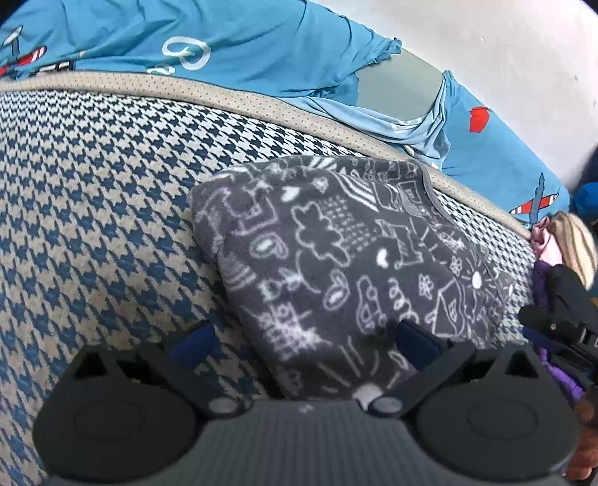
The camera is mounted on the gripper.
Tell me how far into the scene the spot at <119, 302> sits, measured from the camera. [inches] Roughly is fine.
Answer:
~6 in
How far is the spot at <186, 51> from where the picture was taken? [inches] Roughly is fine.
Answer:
~11 in
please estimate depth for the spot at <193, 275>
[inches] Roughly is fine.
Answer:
~7 in
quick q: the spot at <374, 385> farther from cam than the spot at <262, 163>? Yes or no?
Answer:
no
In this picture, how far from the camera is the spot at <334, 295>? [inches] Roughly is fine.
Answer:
~6 in
